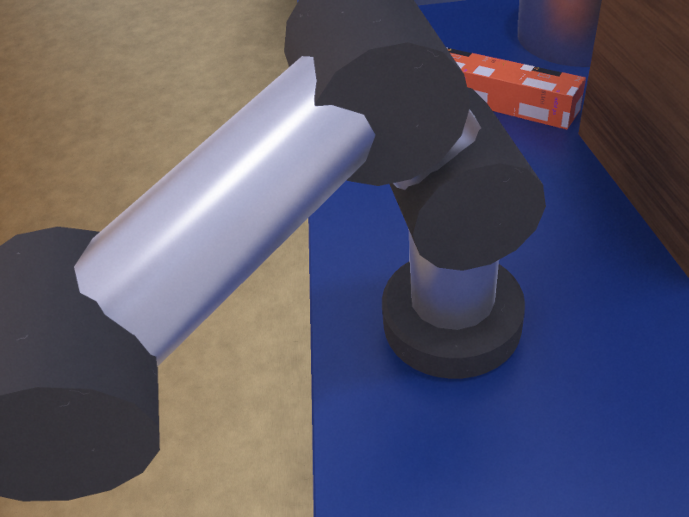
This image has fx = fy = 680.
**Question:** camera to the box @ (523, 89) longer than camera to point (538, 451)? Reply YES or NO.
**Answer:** YES

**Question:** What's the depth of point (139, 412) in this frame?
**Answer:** About 0.283 m from the camera.

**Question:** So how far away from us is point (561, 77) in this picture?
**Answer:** Maybe 0.741 m.

